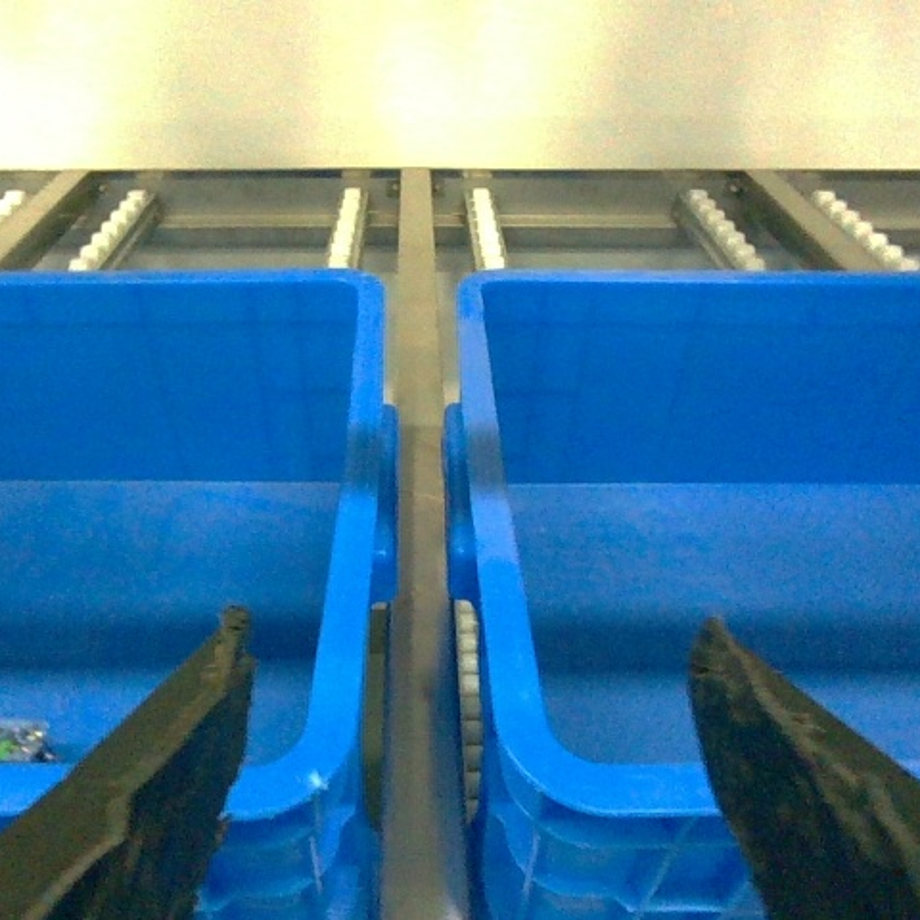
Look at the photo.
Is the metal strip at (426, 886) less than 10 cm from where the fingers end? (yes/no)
No.
